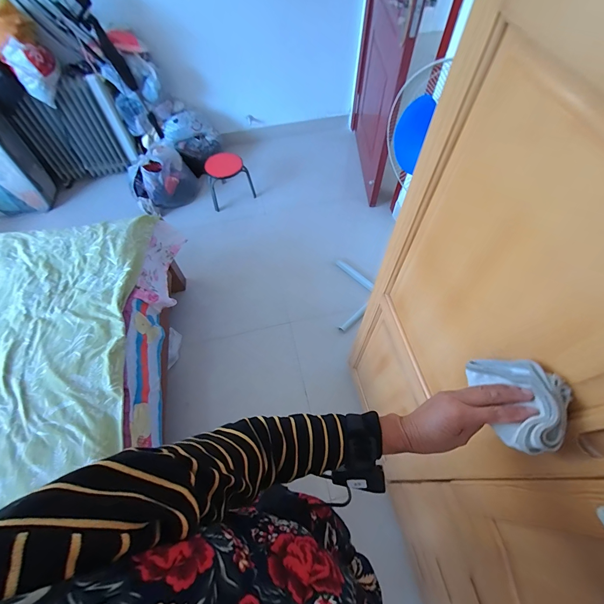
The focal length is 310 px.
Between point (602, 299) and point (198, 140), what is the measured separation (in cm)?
231.6

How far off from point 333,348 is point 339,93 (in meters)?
1.898

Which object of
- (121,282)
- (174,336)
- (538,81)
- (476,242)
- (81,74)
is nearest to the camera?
(538,81)

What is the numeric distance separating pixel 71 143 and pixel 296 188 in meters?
1.452

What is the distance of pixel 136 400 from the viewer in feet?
3.452

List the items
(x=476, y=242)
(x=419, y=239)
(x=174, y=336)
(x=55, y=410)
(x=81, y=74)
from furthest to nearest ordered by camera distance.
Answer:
(x=81, y=74) > (x=174, y=336) > (x=55, y=410) > (x=419, y=239) > (x=476, y=242)

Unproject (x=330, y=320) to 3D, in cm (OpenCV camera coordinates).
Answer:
(14.8, 9.7, 163.6)

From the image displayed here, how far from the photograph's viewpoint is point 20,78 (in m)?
1.490

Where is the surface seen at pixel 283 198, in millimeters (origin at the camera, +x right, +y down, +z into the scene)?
(-130, -723, 2175)

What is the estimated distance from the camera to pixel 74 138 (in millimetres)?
1933

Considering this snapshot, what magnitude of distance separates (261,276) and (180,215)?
65.5cm

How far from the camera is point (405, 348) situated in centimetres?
78.4

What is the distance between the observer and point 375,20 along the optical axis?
1.718 m

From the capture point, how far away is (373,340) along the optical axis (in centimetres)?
102.9

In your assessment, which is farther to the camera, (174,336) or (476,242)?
(174,336)

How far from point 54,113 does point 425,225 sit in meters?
2.186

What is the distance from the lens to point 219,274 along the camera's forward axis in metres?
2.142

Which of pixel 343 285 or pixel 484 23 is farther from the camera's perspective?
pixel 343 285

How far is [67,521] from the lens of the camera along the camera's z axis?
0.543 feet

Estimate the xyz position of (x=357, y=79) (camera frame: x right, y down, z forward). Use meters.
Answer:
(0.369, -1.491, 2.088)

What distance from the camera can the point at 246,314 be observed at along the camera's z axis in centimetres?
212.8

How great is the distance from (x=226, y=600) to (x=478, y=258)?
1.528 ft

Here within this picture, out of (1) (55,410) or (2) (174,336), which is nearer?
(1) (55,410)
